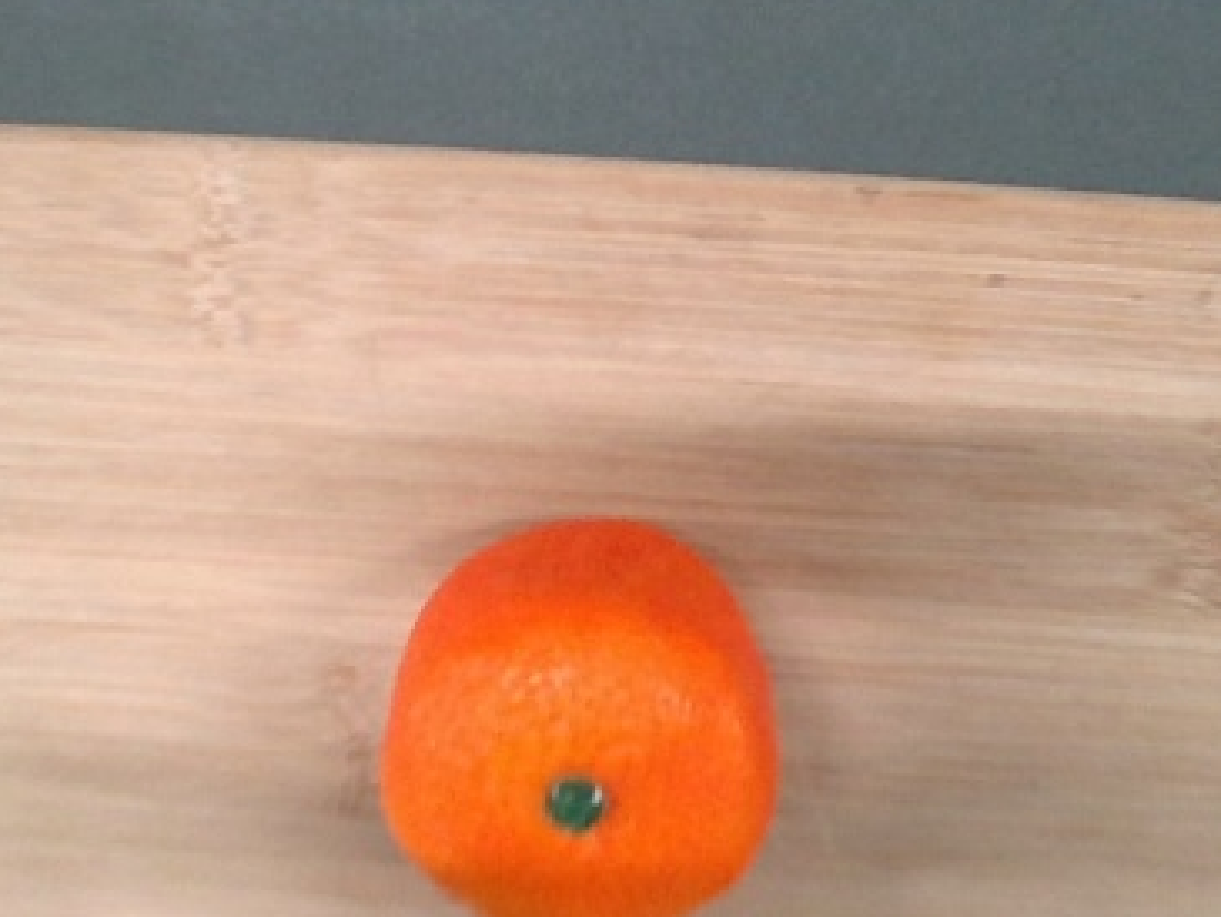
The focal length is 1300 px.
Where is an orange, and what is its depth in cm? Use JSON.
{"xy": [580, 731], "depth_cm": 19.7}
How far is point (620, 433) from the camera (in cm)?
23.5
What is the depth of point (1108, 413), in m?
0.228
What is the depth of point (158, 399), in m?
0.239
